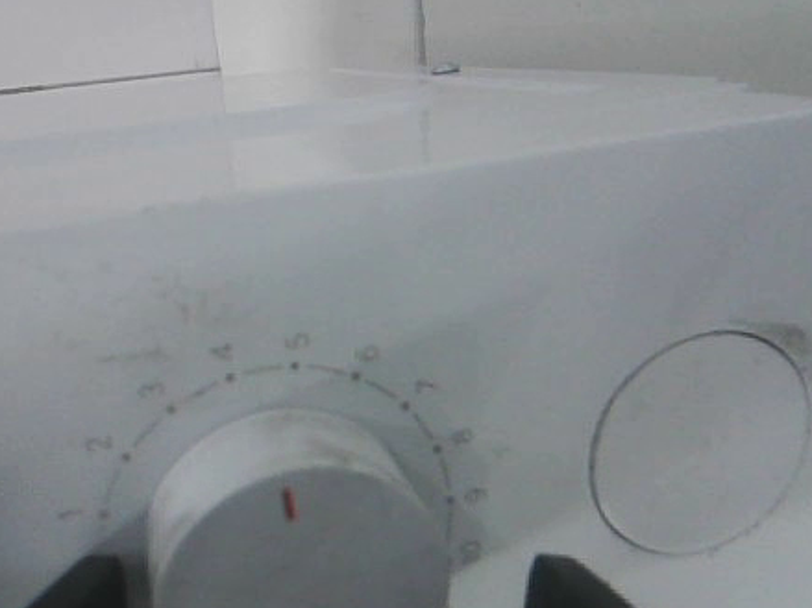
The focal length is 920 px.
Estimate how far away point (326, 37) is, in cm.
50.0
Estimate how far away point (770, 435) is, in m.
0.138
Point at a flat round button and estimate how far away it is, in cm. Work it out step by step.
Position in the image: (696, 444)
Edge pixels: (613, 531), (789, 354)
Apparent size = sqrt((789 - 613)^2 + (531 - 354)^2) = 250 px
Physical size ≈ 3.6 cm
Distance from the camera = focal length * physical size / apparent size = 920 * 3.6 / 250 = 13.2 cm
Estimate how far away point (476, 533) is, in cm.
13.2
